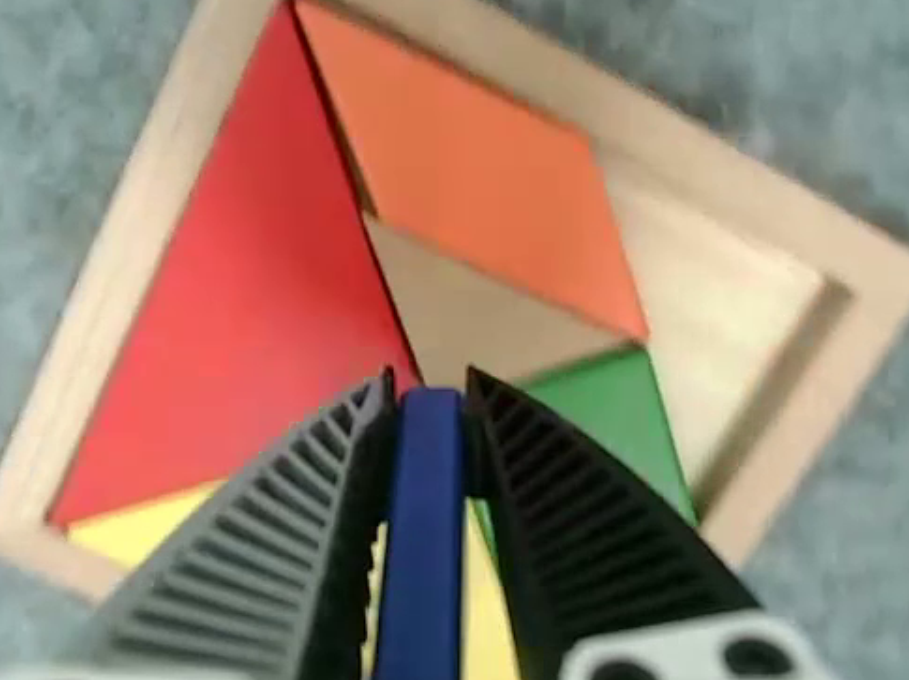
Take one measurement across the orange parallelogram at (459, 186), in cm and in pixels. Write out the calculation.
True span: about 2.4 cm
Edges: (431, 244), (506, 95)
Span in pixels = sqrt((506 - 431)^2 + (244 - 95)^2) = 167 px
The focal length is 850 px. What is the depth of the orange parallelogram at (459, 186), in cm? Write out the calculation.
Depth = focal length * true span / span in pixels = 850 * 2.4 / 167 = 12.2 cm
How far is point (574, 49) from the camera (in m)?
0.121
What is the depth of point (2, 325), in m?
0.142
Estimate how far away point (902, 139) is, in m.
0.128
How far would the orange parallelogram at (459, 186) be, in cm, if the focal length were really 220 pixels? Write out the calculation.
Depth = focal length * true span / span in pixels = 220 * 2.4 / 167 = 3.2 cm
